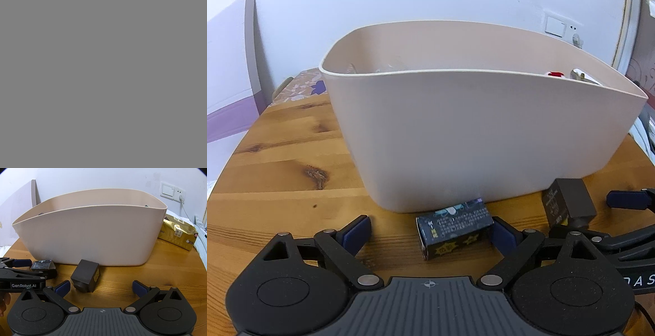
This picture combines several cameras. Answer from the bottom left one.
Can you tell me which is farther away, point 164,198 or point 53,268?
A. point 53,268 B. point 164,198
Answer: B
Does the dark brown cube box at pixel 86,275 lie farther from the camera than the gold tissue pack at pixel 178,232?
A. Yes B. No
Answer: B
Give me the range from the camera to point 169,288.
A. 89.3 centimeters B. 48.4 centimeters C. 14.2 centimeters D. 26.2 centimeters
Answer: C
